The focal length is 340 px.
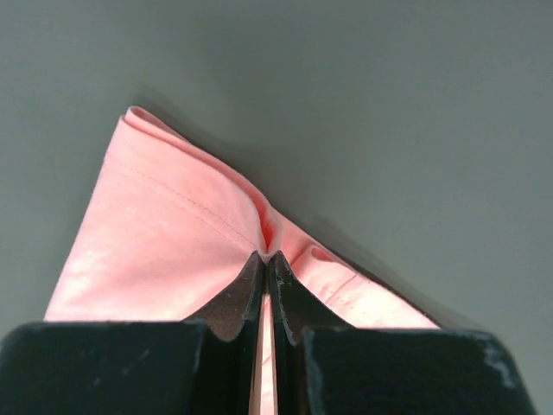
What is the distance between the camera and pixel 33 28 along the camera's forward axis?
16.0 centimetres

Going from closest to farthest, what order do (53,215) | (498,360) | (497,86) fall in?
1. (498,360)
2. (497,86)
3. (53,215)

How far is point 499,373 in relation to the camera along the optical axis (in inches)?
1.23

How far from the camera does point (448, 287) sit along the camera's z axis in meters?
0.162

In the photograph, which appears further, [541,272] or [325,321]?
[541,272]

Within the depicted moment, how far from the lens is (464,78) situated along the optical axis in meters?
0.128

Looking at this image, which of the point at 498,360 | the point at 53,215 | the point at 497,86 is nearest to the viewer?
the point at 498,360

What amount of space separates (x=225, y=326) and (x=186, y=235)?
0.101 meters

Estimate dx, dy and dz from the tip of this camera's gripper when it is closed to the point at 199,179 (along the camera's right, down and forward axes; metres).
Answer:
(-0.032, -0.034, 0.006)

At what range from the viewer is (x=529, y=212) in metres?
0.141

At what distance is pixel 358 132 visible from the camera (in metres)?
0.144

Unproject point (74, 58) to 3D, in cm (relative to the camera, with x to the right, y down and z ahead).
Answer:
(-9.6, -7.2, 16.0)

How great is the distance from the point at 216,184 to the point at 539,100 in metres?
0.133

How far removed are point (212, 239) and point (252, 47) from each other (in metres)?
0.088

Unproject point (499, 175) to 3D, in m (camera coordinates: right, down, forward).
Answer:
(0.092, -0.015, 0.138)

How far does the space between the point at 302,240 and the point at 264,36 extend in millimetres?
91

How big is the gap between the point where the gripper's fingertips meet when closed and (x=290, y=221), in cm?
2.3

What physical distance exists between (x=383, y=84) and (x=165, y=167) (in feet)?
0.331

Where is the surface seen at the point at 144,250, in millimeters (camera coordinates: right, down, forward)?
(-67, 20, 171)

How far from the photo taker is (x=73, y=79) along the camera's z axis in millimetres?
164

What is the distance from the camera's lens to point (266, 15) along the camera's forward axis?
0.445ft

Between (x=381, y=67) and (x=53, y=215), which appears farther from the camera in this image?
(x=53, y=215)

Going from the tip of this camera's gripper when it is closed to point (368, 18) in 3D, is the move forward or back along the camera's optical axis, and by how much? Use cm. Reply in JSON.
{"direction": "back", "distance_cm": 2.0}

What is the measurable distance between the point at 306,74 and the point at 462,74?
0.060 m

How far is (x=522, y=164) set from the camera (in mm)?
135

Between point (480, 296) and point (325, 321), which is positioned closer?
point (325, 321)

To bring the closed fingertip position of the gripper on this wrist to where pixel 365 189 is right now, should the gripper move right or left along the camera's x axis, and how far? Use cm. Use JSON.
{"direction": "right", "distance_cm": 4.4}
